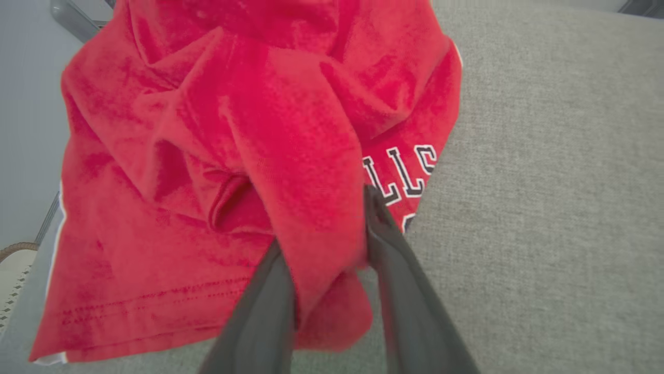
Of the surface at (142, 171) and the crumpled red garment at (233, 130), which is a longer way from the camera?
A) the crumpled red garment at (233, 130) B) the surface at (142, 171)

B)

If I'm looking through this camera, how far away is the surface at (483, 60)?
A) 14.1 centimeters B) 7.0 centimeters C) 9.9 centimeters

A)

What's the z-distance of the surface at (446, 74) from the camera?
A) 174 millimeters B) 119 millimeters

B)

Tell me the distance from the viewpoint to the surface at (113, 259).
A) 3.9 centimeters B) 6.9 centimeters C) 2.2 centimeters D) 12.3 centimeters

D)

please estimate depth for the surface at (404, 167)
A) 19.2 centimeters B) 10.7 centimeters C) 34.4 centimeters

B)

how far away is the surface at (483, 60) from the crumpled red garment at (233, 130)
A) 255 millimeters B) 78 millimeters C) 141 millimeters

C)

